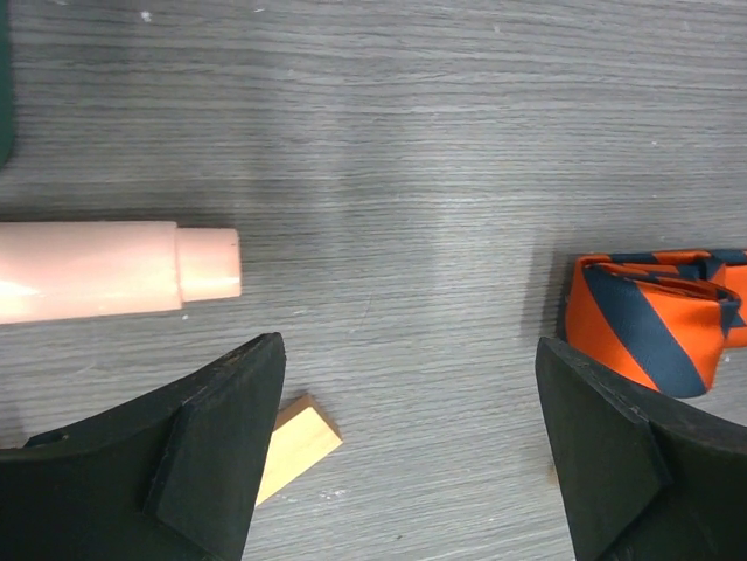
In this view, are the fingertips located to the right of the wooden block at pixel (x=305, y=441)? Write 1 for yes and 0 for no.
1

In the picture, is the wooden block at pixel (x=305, y=441) further left or further right than the peach cylinder?
Right.

In the image, to move the peach cylinder to the wooden block at pixel (x=305, y=441), is the direction down or up?
Down.

